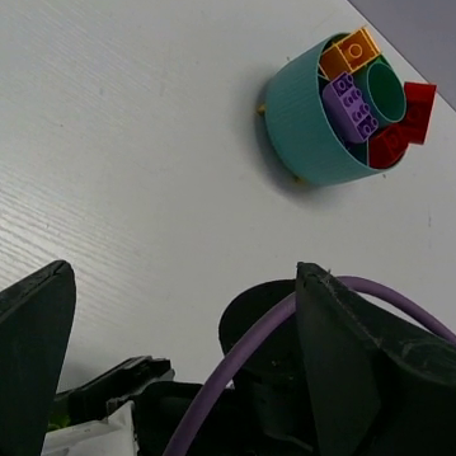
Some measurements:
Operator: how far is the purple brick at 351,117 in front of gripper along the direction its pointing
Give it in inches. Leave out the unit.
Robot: 11.0
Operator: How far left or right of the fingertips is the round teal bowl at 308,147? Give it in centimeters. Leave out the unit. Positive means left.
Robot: -10.9
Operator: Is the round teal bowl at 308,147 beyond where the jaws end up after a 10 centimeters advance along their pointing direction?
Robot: Yes
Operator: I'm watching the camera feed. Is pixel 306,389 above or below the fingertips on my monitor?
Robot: Below
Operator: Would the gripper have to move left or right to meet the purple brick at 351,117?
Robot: right
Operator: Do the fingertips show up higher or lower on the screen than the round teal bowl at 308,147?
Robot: Lower
